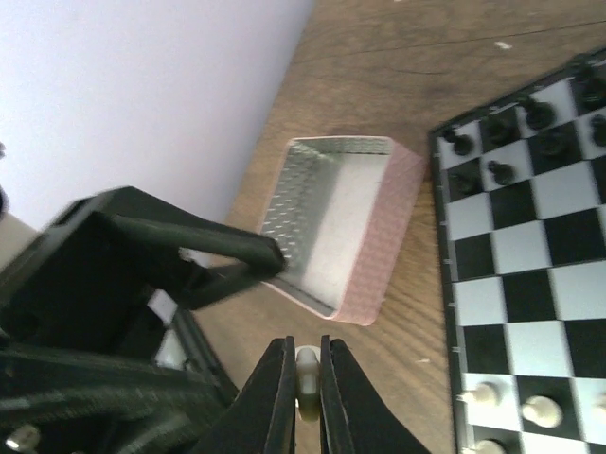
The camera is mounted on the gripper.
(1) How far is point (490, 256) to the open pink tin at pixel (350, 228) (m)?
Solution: 0.162 meters
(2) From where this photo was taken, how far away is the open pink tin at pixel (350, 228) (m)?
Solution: 0.400 meters
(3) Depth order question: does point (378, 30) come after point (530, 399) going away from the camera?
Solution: Yes
